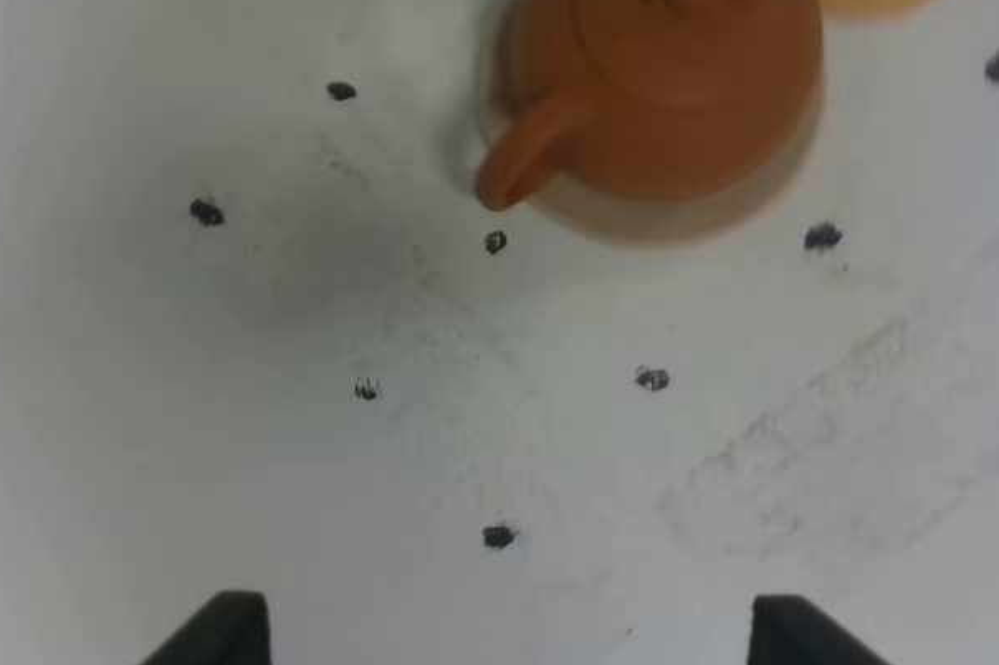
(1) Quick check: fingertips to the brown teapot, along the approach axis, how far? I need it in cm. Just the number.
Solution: 17.0
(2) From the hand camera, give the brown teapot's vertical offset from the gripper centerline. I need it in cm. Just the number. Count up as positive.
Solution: +4.4
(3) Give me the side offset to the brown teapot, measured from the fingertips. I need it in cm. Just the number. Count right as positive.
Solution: +4.1
